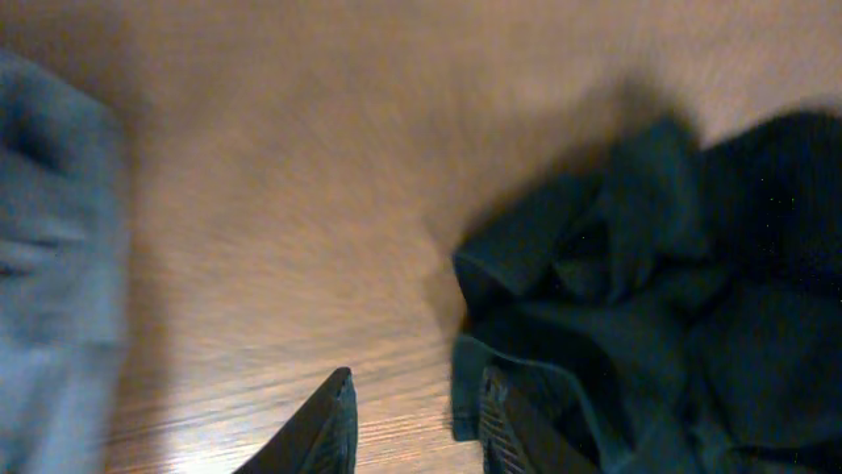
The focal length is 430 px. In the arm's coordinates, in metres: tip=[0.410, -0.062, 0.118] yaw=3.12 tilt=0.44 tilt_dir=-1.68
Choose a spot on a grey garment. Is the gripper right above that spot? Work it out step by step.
Grey garment: at (62, 229)
Going straight down, the gripper lands at: (409, 298)
Offset right in the image ≈ -0.147 m
Offset up in the image ≈ 0.034 m
Image right, in the arm's axes = (cos(yaw), sin(yaw)) = (cos(3.12), sin(3.12)) = (-1.000, 0.022)
Image up, in the arm's axes = (-sin(yaw), cos(yaw)) = (-0.022, -1.000)
Move = offset right × image right + offset up × image up = -0.147 × (-1.000, 0.022) + 0.034 × (-0.022, -1.000) = (0.146, -0.037) m
Target = tip + move = (0.410, -0.062) + (0.146, -0.037) = (0.556, -0.099) m
Length of the move = √(0.146² + (-0.037)²) = 0.151 m
Lined up (within 0.02 m)? 0.151 ≥ 0.02, so no
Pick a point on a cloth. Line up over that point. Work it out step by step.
Cloth: at (609, 242)
Going straight down, the gripper lands at: (409, 298)
Offset right in the image ≈ 0.097 m
Offset up in the image ≈ 0.030 m
Image right, in the arm's axes = (cos(yaw), sin(yaw)) = (cos(3.12), sin(3.12)) = (-1.000, 0.022)
Image up, in the arm's axes = (-sin(yaw), cos(yaw)) = (-0.022, -1.000)
Move = offset right × image right + offset up × image up = 0.097 × (-1.000, 0.022) + 0.030 × (-0.022, -1.000) = (-0.098, -0.028) m
Target = tip + move = (0.410, -0.062) + (-0.098, -0.028) = (0.312, -0.090) m
Length of the move = √((-0.098)² + (-0.028)²) = 0.102 m
Already lined up (within 0.02 m)? 0.102 ≥ 0.02, so no
